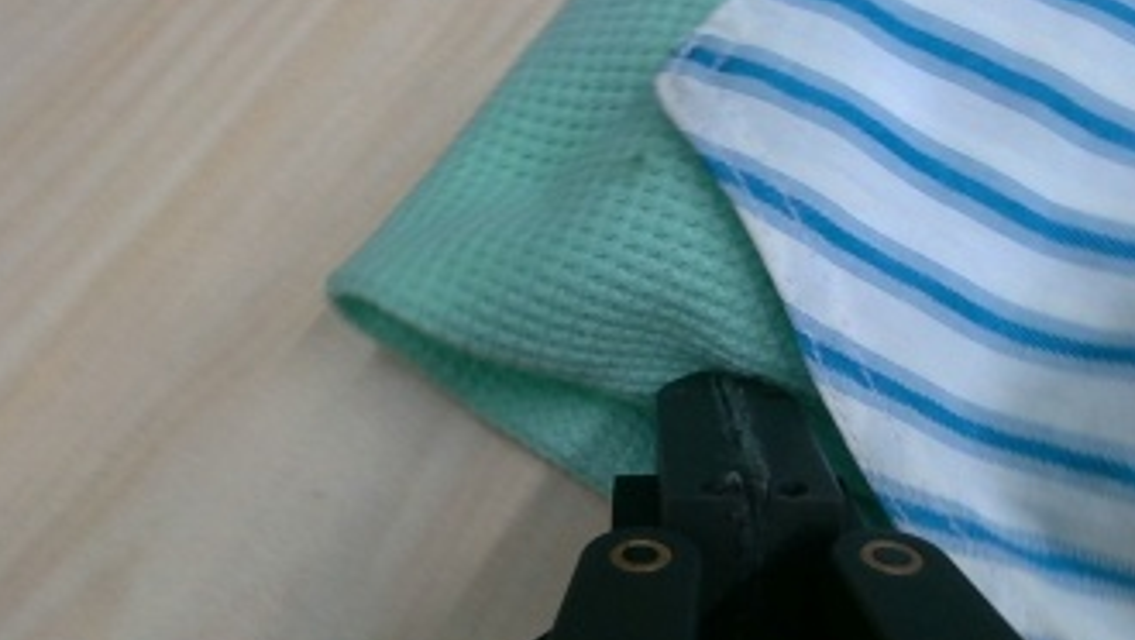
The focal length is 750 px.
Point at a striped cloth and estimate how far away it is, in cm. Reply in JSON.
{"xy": [1047, 166], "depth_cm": 12.7}
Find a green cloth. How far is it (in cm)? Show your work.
Pixel: (558, 276)
Edge pixels: (330, 290), (731, 210)
Apparent span = sqrt((731 - 330)**2 + (290 - 210)**2) = 409 px
Physical span ~ 6.4 cm
Depth = focal length * physical span / apparent span = 750 * 6.4 / 409 = 11.7 cm
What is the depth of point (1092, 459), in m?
0.114
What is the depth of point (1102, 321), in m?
0.107
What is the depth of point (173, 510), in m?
0.110
